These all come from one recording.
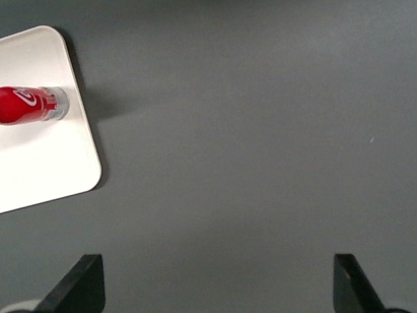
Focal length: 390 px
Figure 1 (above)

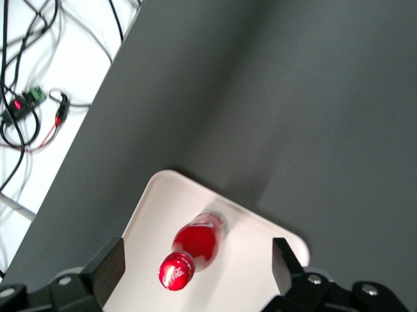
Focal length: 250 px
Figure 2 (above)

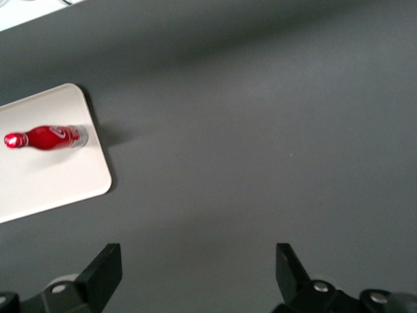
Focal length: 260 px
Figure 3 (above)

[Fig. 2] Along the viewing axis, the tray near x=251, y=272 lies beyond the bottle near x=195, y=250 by 12.7 centimetres.
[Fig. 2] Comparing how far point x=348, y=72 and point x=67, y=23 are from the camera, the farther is point x=67, y=23.
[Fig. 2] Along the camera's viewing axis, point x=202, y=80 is 40.4 centimetres out.
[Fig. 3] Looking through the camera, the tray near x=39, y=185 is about 64.5 centimetres away.
